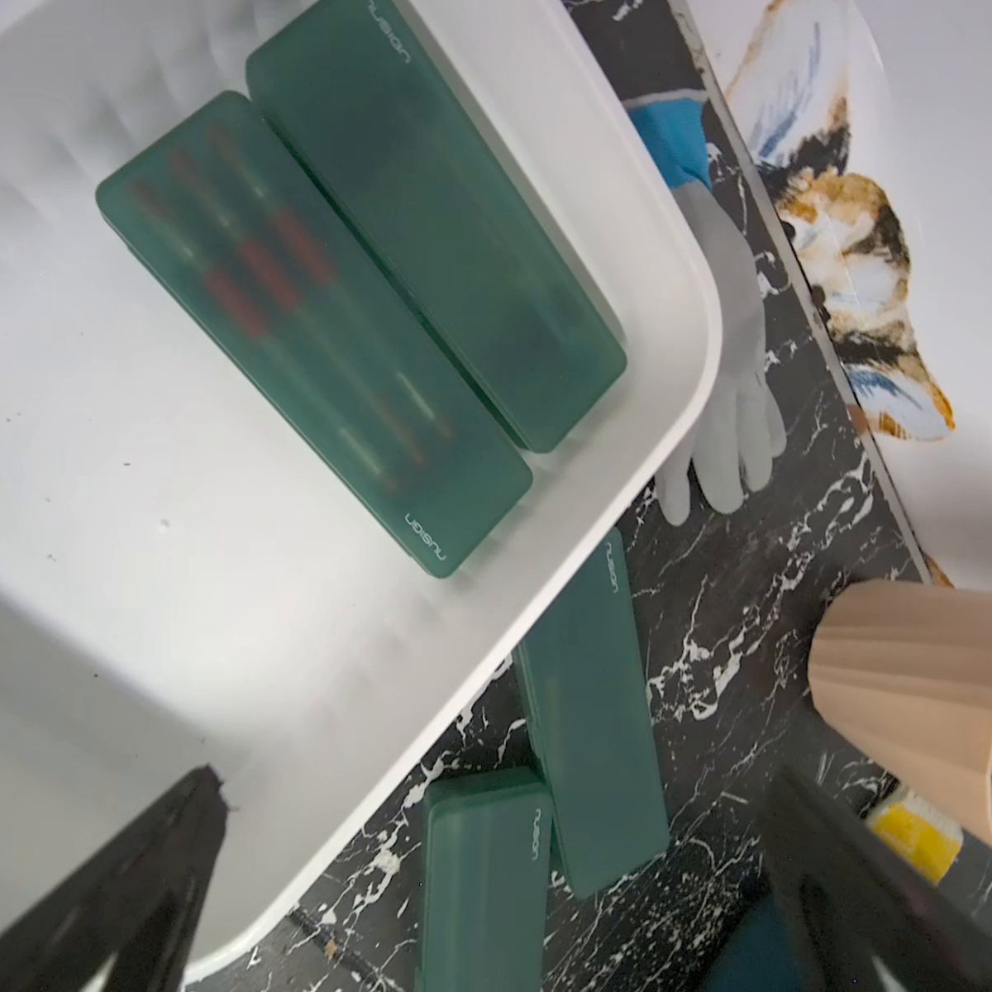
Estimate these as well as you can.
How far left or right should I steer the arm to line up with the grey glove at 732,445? right by 14.0 cm
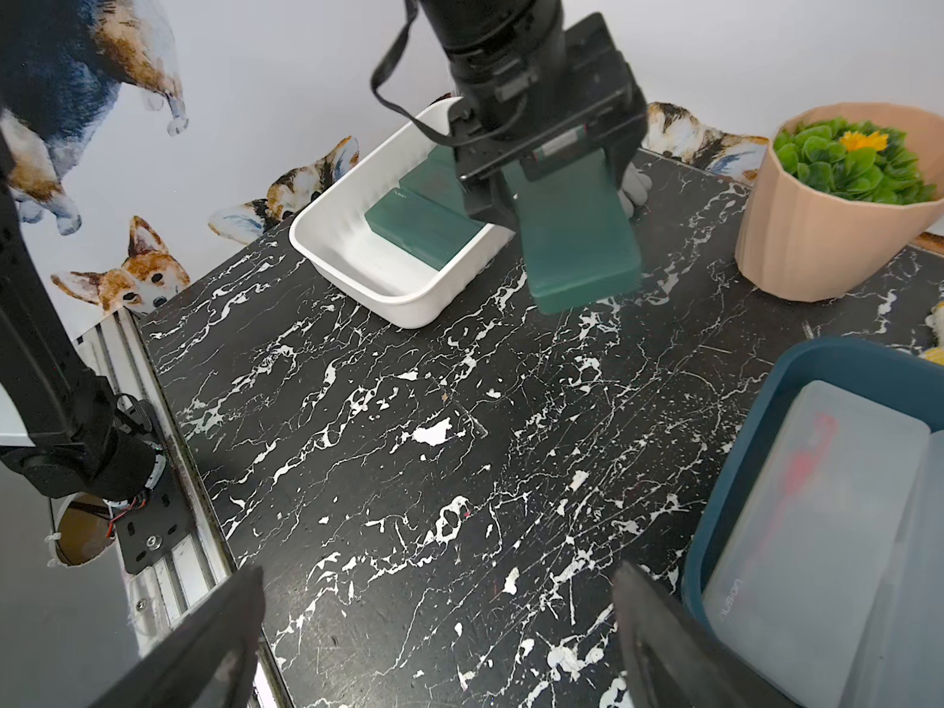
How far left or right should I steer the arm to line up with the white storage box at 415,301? left by 3.0 cm
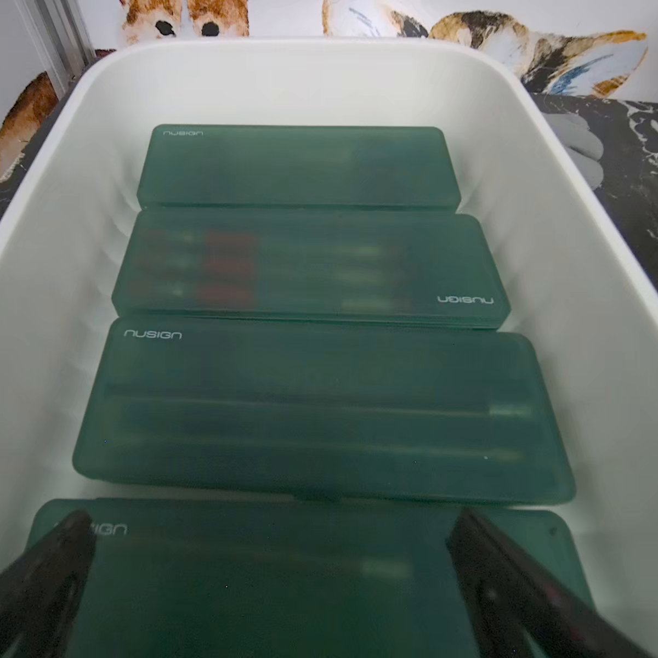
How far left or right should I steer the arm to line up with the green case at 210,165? left by 4.1 cm
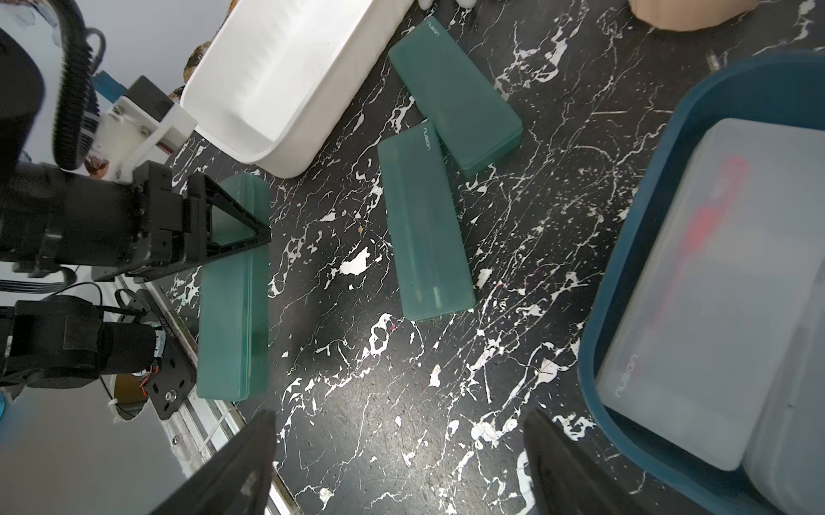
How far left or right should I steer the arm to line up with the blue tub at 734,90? right by 21.4 cm
